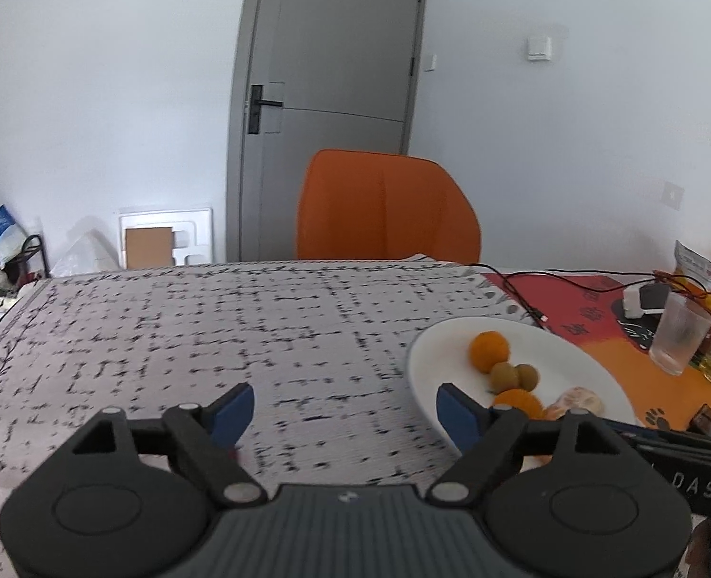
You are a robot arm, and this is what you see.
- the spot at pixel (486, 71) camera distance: 43 in
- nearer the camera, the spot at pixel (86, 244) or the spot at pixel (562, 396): the spot at pixel (562, 396)
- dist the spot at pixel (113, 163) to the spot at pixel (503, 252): 67 in
